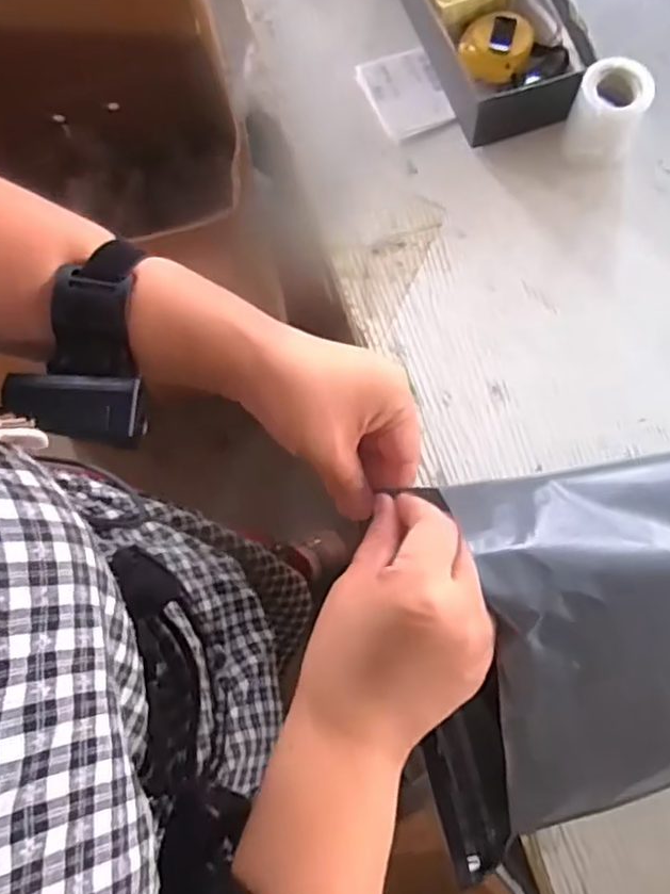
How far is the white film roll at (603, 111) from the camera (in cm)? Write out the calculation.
Edge pixels: (628, 57), (588, 165)
Physical size ≈ 8.9 cm
Size in pixels = √((628 − 588)² + (165 − 57)²) = 115 px
Focal length ≈ 680 px
Distance from the camera = focal length × physical size / size in pixels = 680 × 8.9 / 115 = 52.6 cm
